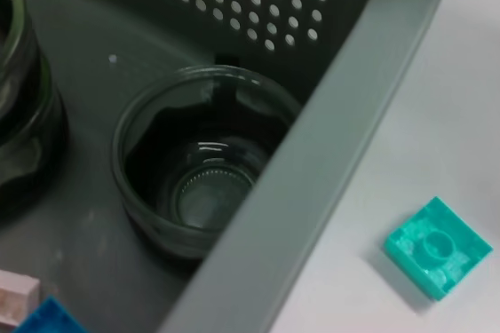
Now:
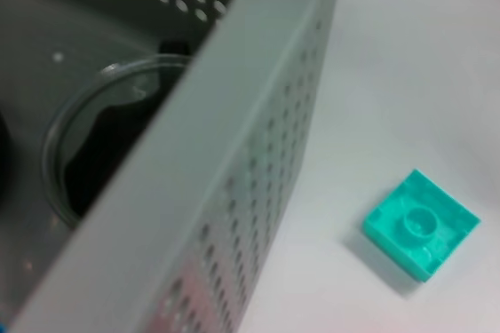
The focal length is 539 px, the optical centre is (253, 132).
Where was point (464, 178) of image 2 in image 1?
[479, 210]
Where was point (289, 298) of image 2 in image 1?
[311, 303]
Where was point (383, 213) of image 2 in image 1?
[405, 233]
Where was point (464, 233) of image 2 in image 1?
[477, 259]
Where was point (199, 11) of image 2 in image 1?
[251, 30]
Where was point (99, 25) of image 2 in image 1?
[150, 33]
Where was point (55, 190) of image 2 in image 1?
[121, 177]
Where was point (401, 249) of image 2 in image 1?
[420, 267]
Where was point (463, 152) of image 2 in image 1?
[478, 186]
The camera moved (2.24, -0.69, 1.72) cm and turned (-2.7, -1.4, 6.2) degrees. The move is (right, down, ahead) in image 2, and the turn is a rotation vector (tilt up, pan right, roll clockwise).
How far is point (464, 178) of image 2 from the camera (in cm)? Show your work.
In image 1: (479, 210)
Lens distortion: small
Without the rotation = (479, 210) rotated by (2.7, 1.4, -6.2) degrees = (499, 159)
Disparity in x = 499 - 464 = 35 px
Pixels from centre = 499 - 253 = 246 px
Depth = (focal length · move right - pixels from centre · move ahead) / disparity = (539 · 2.24 - 246 · 1.72) / 35 = (1207.36 - 423.12) / 35 = 784.24 / 35 = 22.4 cm
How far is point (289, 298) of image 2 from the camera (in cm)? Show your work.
In image 1: (311, 303)
Lens distortion: small
Without the rotation = (311, 303) rotated by (2.7, 1.4, -6.2) degrees = (340, 268)
Disparity in x = 340 - 289 = 51 px
Pixels from centre = 340 - 253 = 87 px
Depth = (focal length · move right - pixels from centre · move ahead) / disparity = (539 · 2.24 - 87 · 1.72) / 51 = (1207.36 - 149.64) / 51 = 1057.72 / 51 = 20.7 cm
